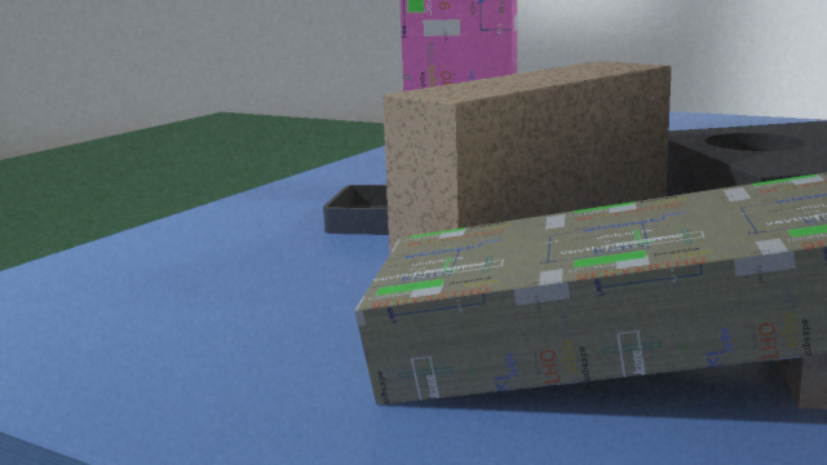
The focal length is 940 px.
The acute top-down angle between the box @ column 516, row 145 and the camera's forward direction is 48°.
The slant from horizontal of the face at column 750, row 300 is 90°.
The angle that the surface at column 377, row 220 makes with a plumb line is 0°.
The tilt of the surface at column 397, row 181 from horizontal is 90°.
